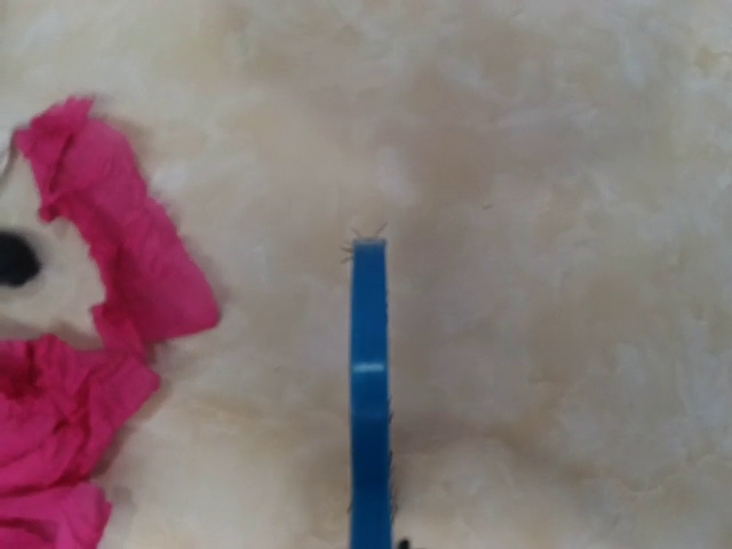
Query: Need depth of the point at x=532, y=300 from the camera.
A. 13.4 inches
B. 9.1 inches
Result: B
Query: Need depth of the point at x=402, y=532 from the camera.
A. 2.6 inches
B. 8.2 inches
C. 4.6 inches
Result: B
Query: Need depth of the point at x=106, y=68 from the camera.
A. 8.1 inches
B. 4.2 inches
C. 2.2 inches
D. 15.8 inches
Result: A
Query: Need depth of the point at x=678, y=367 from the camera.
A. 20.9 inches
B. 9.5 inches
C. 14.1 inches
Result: B
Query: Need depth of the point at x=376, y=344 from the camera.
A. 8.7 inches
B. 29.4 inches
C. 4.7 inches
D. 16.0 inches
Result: C
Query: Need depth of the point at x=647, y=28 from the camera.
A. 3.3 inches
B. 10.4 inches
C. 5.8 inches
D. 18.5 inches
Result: B
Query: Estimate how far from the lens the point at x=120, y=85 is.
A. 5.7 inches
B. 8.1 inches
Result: B
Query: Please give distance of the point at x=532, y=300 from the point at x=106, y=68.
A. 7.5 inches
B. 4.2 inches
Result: A
